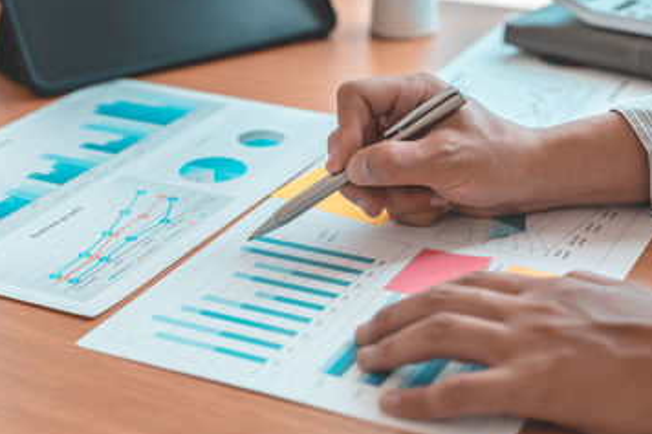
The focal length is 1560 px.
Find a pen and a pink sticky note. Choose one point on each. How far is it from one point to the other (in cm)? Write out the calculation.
Pen: at (341, 180), depth ≈ 78.7 cm
Pink sticky note: at (434, 270), depth ≈ 74.9 cm
Difference across the image ≈ 6.3 cm
Depth difference = 78.7 - 74.9 = 3.8 cm
Straight-line distance = √(difference across the image² + depth difference²) = √(6.3² + 3.8²) = 7.4 cm
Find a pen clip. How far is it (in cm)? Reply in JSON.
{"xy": [422, 112], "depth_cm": 79.5}
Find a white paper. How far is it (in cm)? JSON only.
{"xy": [537, 85], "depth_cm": 97.3}
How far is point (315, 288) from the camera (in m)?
0.734
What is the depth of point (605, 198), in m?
0.806
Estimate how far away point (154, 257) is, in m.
0.763
